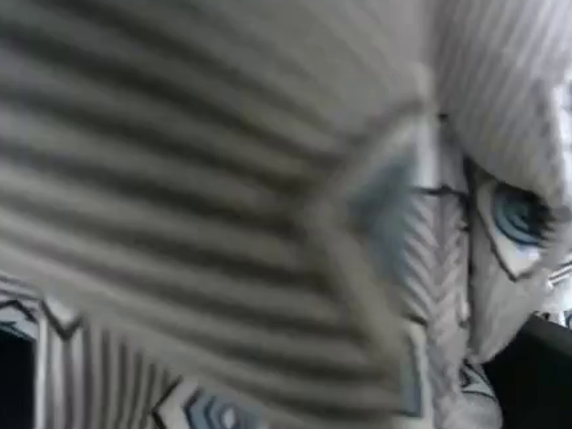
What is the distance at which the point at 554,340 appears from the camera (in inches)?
3.09

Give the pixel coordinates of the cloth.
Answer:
(213,181)

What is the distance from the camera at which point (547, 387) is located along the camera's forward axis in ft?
0.25

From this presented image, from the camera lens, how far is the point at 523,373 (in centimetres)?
8.1

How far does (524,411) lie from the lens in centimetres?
8.1

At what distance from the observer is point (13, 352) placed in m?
0.06
